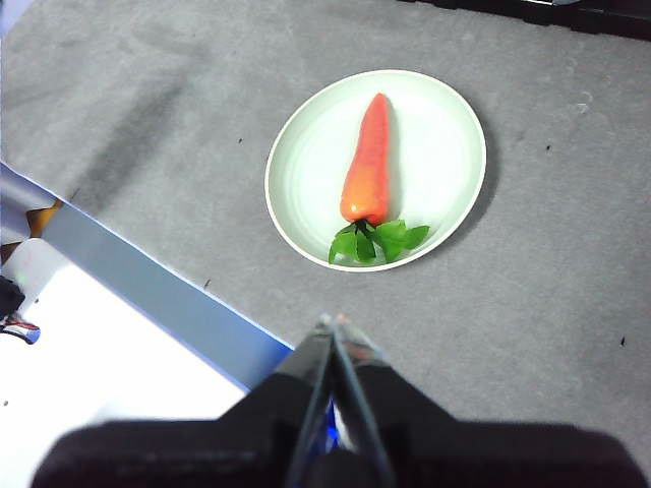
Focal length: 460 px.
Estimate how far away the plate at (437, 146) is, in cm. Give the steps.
True span ≈ 19.9 cm
Edges: (265, 170), (484, 170)
Span in pixels = 484 − 265 = 219 px
Depth = focal length × true span ÷ span in pixels = 460 × 19.9 ÷ 219 = 41.8 cm
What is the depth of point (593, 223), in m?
0.360
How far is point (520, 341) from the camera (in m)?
0.347
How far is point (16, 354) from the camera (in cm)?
48.4
